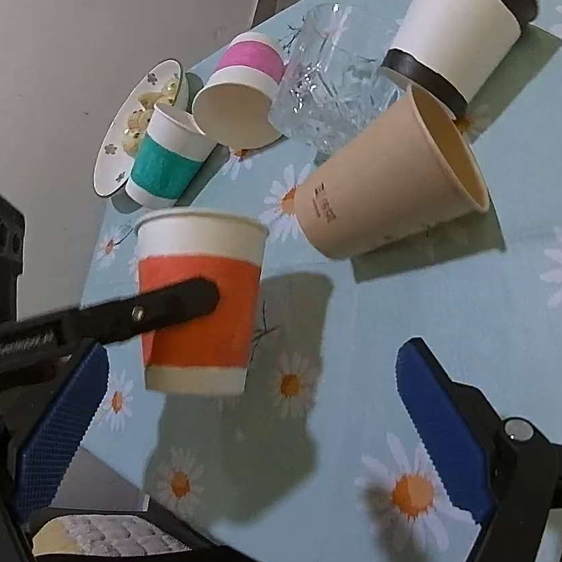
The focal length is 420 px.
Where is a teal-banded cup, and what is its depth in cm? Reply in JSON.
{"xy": [176, 146], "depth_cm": 36.7}
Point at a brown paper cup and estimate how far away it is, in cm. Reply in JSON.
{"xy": [408, 174], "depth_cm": 16.7}
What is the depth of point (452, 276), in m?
0.193
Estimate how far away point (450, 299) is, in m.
0.189
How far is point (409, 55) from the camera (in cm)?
19.2
